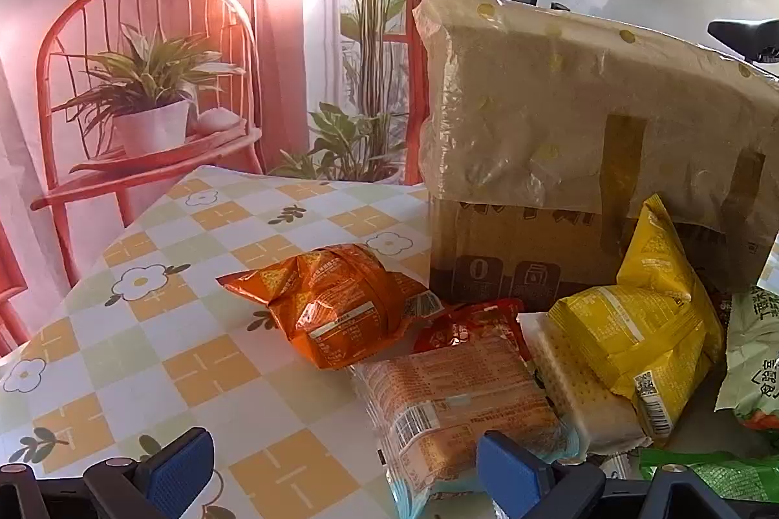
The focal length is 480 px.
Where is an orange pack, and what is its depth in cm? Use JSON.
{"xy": [333, 306], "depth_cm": 30.0}
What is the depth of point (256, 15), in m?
0.746
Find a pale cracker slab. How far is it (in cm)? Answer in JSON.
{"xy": [579, 396], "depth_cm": 25.2}
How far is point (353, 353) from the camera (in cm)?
29.2
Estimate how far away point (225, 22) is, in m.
0.720
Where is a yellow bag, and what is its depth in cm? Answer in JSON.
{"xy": [644, 325], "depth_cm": 23.2}
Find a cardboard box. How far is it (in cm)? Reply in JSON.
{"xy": [598, 144], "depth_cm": 25.8}
